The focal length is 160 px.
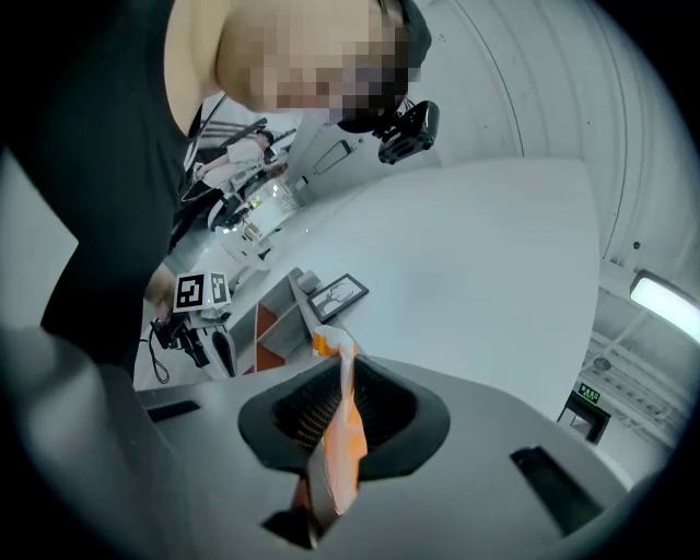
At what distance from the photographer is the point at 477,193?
0.671m

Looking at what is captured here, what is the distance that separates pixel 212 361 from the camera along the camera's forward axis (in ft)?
0.628

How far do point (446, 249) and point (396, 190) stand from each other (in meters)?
1.016

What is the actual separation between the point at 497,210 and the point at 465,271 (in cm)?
37.4

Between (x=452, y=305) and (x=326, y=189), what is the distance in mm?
3765

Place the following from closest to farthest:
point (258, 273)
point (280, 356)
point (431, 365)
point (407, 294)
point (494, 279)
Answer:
point (431, 365) → point (494, 279) → point (407, 294) → point (280, 356) → point (258, 273)

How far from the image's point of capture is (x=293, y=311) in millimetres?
533

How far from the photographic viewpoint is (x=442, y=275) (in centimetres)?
46.9

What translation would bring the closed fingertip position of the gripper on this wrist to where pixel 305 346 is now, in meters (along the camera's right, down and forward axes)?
(-0.152, 0.201, 0.456)

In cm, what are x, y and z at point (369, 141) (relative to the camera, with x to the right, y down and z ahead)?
(24.5, -169.3, 173.7)

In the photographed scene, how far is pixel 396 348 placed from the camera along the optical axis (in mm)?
387

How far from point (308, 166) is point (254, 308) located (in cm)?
366.8

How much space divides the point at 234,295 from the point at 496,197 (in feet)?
7.908

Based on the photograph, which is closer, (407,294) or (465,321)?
(465,321)

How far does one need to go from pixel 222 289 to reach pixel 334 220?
1453mm

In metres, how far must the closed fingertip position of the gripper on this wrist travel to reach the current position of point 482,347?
0.347

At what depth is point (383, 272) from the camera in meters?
0.627

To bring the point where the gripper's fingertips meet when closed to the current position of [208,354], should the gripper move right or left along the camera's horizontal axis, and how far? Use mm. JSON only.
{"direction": "left", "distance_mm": 206}

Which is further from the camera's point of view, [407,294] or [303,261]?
[303,261]

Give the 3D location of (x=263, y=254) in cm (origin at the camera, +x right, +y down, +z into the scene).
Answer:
(-91.1, -23.0, 161.8)

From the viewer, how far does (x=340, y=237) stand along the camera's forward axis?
1139 mm

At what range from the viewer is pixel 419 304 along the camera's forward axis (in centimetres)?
44.4

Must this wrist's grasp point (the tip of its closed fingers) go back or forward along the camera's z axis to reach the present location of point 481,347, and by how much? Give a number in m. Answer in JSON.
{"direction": "forward", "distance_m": 0.171}

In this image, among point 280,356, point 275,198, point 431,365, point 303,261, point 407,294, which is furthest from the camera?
point 275,198

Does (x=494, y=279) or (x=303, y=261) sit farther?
(x=303, y=261)

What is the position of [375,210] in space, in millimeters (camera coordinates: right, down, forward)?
(196, -495, 1191)

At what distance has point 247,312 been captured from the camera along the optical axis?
2.468ft
